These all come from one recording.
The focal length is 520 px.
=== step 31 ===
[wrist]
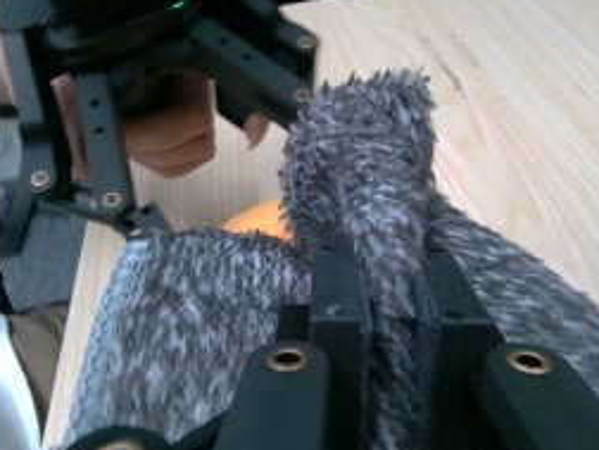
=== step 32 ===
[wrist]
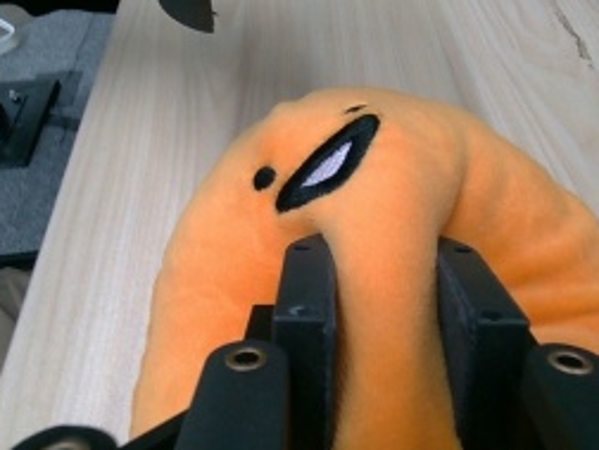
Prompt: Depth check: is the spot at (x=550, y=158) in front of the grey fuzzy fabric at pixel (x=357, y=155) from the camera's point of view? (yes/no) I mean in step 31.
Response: no

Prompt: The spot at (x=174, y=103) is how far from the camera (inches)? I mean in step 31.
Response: 8.6 in

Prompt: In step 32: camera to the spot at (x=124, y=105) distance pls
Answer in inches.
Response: 10.6 in

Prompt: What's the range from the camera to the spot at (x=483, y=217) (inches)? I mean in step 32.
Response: 3.9 in

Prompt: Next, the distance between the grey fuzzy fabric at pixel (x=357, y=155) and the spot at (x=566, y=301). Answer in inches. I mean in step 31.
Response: 2.6 in

